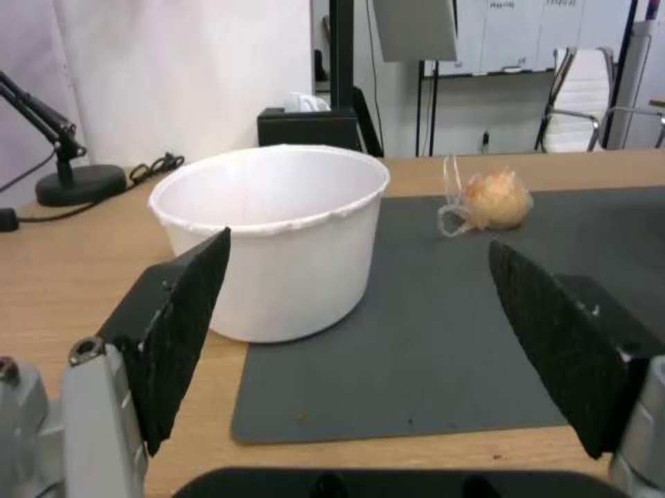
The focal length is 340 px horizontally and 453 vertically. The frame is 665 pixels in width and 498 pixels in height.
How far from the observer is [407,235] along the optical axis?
45.9cm

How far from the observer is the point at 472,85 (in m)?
2.958

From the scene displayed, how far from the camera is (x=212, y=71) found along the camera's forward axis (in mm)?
750

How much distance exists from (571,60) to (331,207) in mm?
2598

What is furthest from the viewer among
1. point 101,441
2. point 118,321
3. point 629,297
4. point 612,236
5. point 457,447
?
point 612,236

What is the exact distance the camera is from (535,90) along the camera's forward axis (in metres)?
2.991

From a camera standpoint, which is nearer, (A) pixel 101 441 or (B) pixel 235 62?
(A) pixel 101 441

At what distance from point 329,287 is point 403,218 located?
258 mm

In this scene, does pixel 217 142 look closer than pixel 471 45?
Yes

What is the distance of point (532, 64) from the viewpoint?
2749 millimetres

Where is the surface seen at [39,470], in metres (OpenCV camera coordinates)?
(-0.059, 0.033, 0.066)

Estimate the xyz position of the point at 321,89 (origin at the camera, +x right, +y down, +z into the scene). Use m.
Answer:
(-0.068, -0.679, 1.899)

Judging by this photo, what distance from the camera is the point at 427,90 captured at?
2928 mm

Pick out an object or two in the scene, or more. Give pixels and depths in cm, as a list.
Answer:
- white bowl (277,236): 24.1 cm

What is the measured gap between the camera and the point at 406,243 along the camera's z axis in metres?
0.443

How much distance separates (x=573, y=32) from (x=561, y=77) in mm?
767

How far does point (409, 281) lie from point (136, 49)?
0.728 m

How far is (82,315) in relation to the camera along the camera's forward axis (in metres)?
0.334
